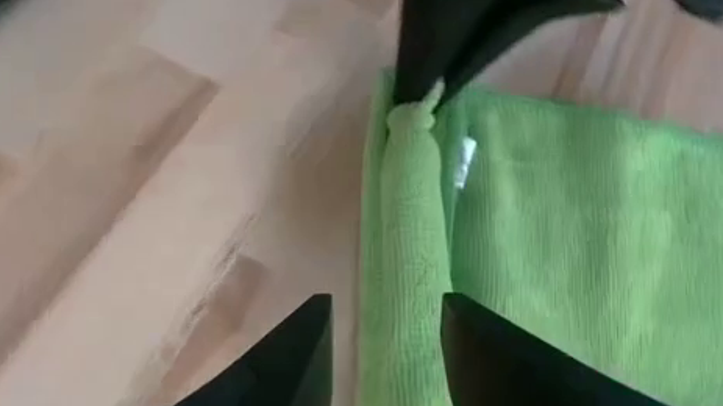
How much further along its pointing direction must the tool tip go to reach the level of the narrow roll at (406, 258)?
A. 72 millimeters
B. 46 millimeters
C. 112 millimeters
A.
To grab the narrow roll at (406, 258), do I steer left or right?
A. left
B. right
B.
